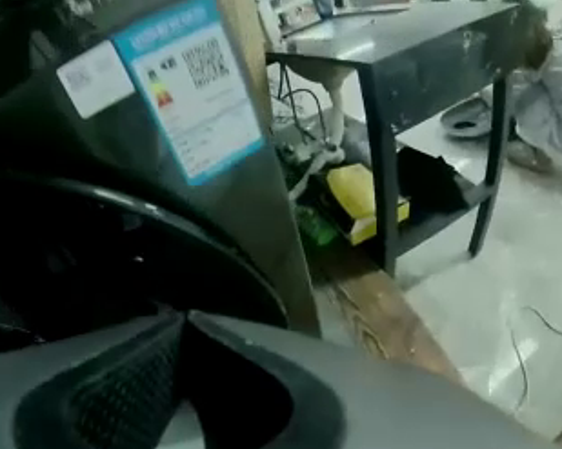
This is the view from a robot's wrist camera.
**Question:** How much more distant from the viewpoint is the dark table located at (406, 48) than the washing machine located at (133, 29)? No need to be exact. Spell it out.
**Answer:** twelve inches

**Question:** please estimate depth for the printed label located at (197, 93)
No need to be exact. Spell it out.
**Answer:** six inches

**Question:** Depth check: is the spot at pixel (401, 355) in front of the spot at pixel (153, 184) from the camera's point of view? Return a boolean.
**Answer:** false

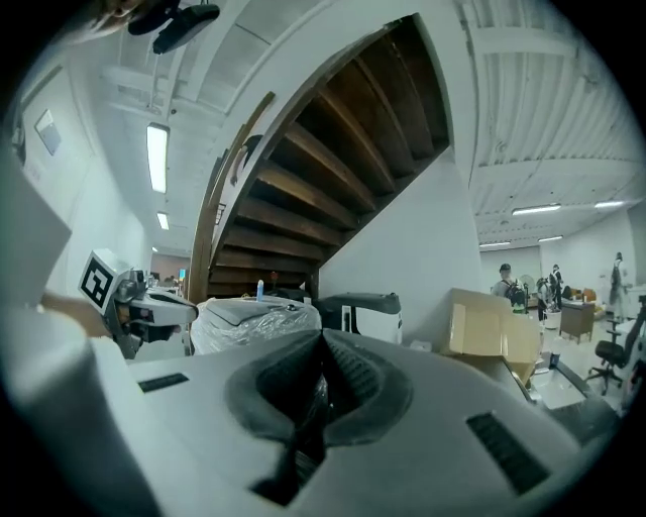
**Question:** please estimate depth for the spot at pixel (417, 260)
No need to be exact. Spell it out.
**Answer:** fifty inches

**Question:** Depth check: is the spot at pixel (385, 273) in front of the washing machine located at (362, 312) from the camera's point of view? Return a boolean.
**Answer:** false

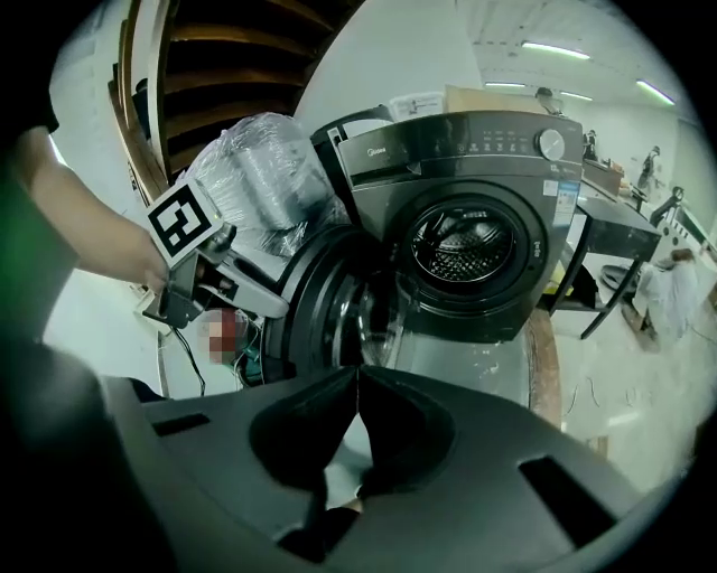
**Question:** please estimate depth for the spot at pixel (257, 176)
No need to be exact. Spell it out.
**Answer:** seventeen inches

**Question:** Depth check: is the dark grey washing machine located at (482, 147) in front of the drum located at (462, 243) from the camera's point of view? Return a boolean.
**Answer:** true

